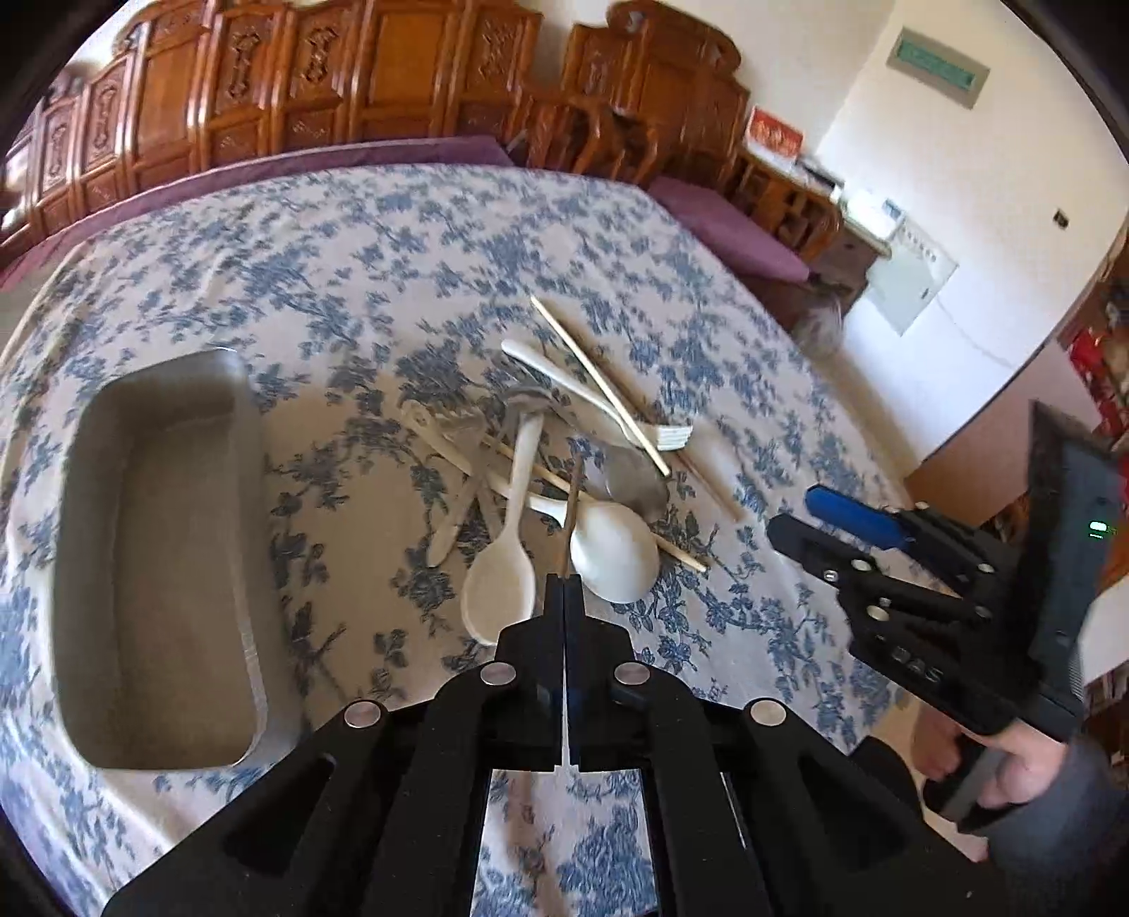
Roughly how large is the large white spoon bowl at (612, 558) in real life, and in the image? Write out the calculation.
True size ≈ 5.2 cm
Edge pixels: (607, 600), (624, 506)
Size in pixels = √((624 − 607)² + (600 − 506)²) = 96 px
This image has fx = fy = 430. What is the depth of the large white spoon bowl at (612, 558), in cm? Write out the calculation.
Distance from the camera = focal length × true size ÷ size in pixels = 430 × 5.2 ÷ 96 = 23.3 cm
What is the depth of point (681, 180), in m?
1.18
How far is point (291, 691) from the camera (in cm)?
14.6
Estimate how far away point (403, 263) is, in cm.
34.1
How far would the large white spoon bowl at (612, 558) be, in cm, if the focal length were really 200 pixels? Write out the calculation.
Distance from the camera = focal length × true size ÷ size in pixels = 200 × 5.2 ÷ 96 = 10.8 cm
